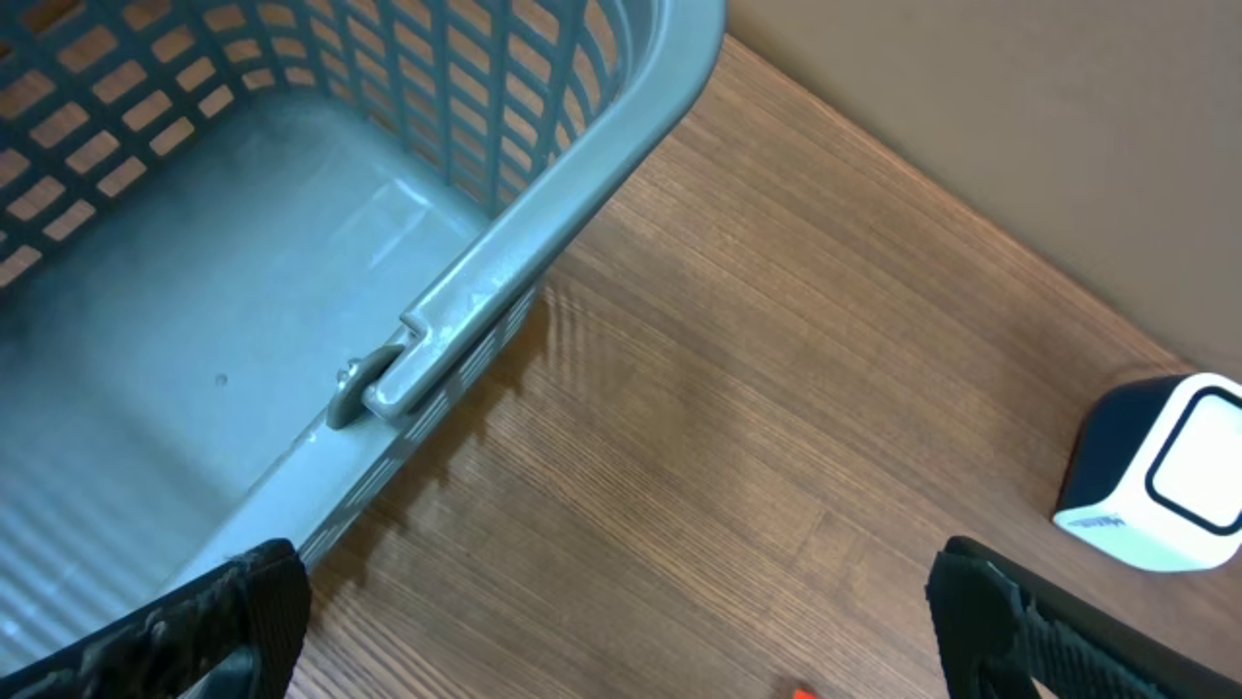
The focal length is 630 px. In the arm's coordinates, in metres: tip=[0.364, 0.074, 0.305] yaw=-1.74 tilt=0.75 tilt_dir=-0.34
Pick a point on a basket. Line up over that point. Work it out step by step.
Basket: at (307, 173)
Going straight down, the gripper lands at: (542, 540)
Gap right in the image ~ -0.161 m
Gap up in the image ~ 0.225 m
Image right, in the arm's axes = (cos(yaw), sin(yaw)) = (cos(-1.74), sin(-1.74)) = (-0.168, -0.986)
Image up, in the arm's axes = (-sin(yaw), cos(yaw)) = (0.986, -0.168)
Move = gap right * image right + gap up * image up = -0.161 * (-0.168, -0.986) + 0.225 * (0.986, -0.168) = (0.249, 0.121) m
Goal = tip + move = (0.364, 0.074) + (0.249, 0.121) = (0.613, 0.195) m
Length of the move = sqrt(0.249**2 + 0.121**2) = 0.277 m
Lined up to begin with (within 0.02 m)? 0.277 >= 0.02, so no
